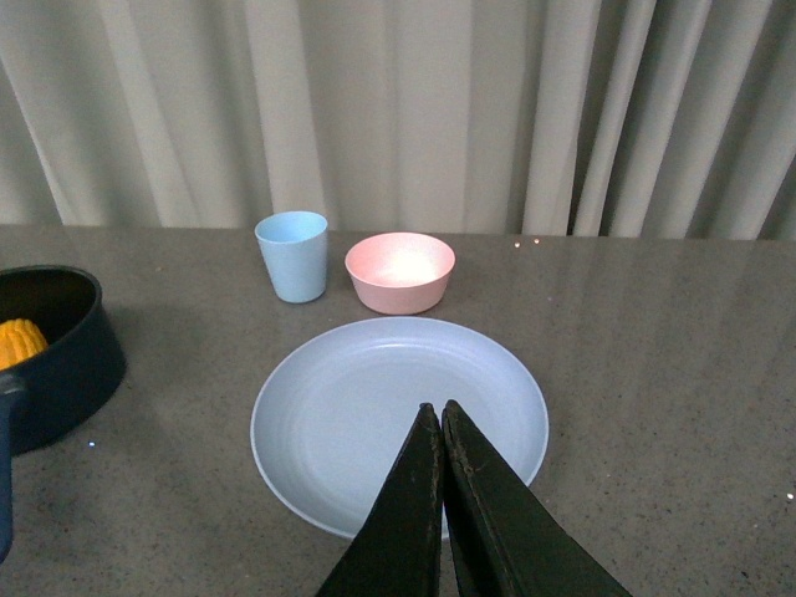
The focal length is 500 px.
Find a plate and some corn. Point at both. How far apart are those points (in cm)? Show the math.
Plate: at (336, 409), depth: about 41.3 cm
Corn: at (23, 341), depth: about 43.4 cm
Difference across the image: about 28.6 cm
Depth difference = 43.4 - 41.3 = 2.1 cm
Total distance = sqrt(difference across the image^2 + depth difference^2) = sqrt(28.6^2 + 2.1^2) = 28.7 cm
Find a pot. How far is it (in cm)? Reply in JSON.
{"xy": [56, 388], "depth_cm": 38.5}
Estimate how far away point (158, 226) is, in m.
0.758
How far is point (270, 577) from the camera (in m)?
0.304
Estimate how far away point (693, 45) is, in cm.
52.5
